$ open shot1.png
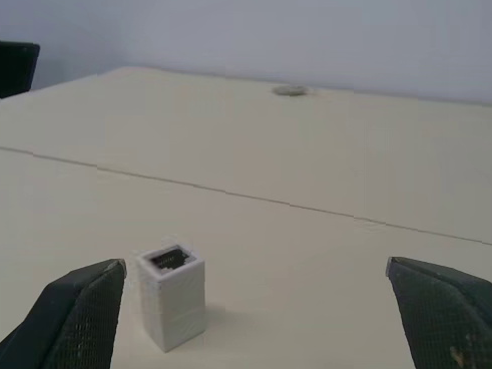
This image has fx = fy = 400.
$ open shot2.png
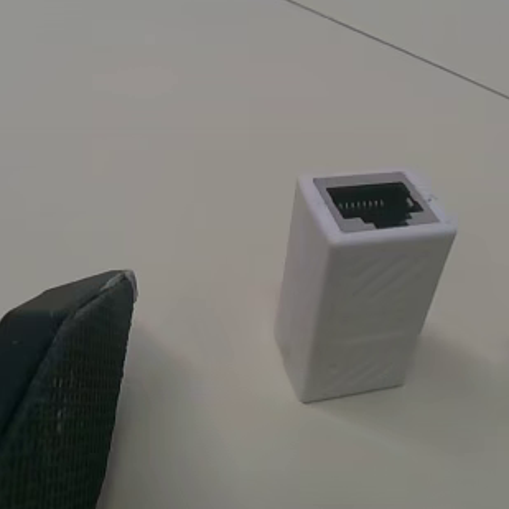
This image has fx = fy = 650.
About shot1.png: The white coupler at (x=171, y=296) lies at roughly 14.9 cm from the camera.
